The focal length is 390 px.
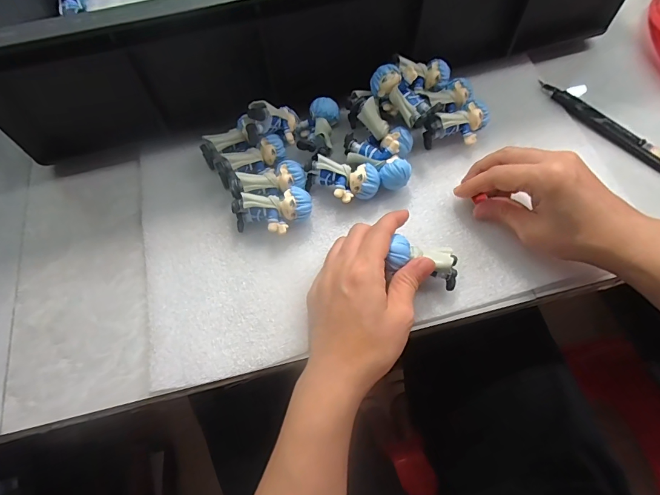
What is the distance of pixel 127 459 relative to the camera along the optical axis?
74.9 cm

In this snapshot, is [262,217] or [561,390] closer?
[262,217]

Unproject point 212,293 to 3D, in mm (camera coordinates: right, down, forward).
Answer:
(-92, 36, 303)

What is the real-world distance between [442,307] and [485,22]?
28.1 cm

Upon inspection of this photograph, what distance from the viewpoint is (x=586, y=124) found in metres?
0.366

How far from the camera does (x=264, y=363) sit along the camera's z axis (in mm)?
281

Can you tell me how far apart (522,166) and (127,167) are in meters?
0.337

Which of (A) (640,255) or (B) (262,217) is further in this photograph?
(B) (262,217)

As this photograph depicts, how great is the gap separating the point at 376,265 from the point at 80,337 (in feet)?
0.759

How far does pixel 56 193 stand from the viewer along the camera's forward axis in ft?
1.162

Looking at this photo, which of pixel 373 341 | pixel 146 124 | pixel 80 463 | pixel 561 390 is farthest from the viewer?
pixel 80 463

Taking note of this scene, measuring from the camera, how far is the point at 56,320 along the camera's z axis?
30.1 centimetres

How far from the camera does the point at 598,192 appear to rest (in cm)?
26.2

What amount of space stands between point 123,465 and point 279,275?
0.671m

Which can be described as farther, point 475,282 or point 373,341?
point 475,282

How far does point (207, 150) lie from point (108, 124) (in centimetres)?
9.3

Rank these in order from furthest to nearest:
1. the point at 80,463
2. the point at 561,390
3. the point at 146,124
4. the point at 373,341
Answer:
the point at 80,463, the point at 561,390, the point at 146,124, the point at 373,341

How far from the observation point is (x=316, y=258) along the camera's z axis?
0.315m

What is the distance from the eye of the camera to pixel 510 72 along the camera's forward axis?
1.319ft

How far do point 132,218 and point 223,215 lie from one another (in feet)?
0.258

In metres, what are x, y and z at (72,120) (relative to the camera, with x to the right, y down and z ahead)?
(-0.220, -0.109, 0.332)

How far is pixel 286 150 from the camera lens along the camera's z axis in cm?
34.6

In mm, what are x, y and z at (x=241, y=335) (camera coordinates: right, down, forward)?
(-66, 65, 289)
